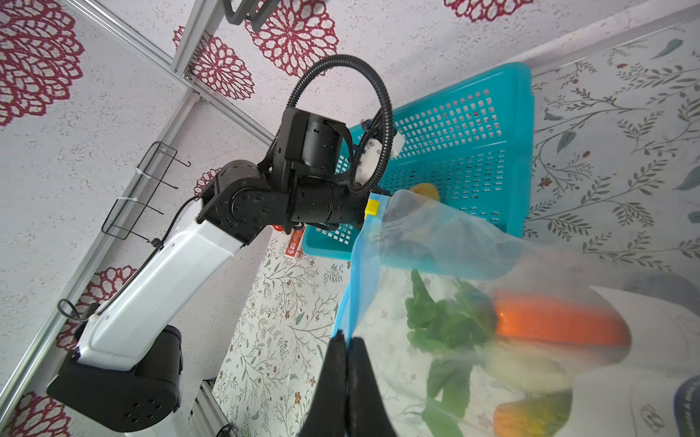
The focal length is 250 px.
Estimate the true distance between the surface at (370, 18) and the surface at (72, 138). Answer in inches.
roughly 28.0 inches
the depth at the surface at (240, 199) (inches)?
roughly 9.3 inches
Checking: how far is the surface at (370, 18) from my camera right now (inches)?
roughly 17.6 inches
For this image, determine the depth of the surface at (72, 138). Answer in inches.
roughly 22.3 inches
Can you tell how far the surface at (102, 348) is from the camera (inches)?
roughly 9.3 inches
